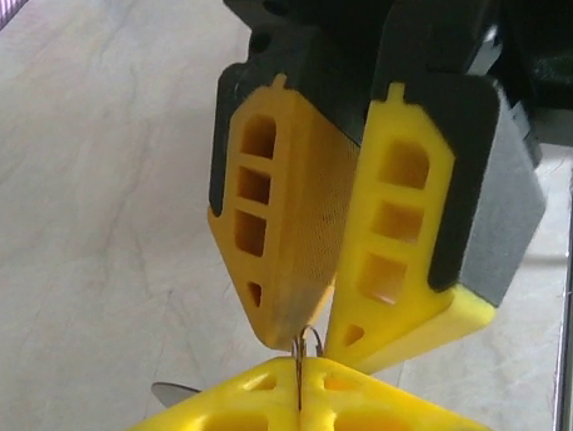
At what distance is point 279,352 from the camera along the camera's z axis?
34.8cm

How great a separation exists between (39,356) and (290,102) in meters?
0.36

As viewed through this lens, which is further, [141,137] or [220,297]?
[141,137]

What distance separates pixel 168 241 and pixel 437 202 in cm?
35.5

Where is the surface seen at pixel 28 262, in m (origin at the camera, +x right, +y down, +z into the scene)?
(-0.229, 0.041, 0.439)

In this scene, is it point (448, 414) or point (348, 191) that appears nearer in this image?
point (448, 414)

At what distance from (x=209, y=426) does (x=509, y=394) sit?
28.8 cm

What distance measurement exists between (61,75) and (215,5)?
0.20 m

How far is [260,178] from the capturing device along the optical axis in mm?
124

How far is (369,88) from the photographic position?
131 mm

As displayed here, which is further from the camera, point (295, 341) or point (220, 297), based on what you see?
point (220, 297)

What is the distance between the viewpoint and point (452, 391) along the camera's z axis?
0.31 metres

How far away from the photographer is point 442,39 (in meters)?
0.09

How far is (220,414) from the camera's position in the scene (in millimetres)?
73

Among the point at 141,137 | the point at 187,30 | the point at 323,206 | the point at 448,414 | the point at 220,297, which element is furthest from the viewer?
the point at 187,30

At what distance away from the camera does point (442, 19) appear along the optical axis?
3.48 inches

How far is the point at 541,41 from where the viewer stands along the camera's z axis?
10.0 cm

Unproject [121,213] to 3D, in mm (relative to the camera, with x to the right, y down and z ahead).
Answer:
(-148, -2, 446)

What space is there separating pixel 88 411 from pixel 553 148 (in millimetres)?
409

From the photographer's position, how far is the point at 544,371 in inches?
12.10

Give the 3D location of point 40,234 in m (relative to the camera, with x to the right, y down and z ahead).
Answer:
(-0.225, 0.018, 0.452)

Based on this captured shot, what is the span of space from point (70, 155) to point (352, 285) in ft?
1.53

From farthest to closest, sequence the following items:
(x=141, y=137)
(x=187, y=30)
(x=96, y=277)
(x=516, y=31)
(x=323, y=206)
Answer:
(x=187, y=30) → (x=141, y=137) → (x=96, y=277) → (x=323, y=206) → (x=516, y=31)
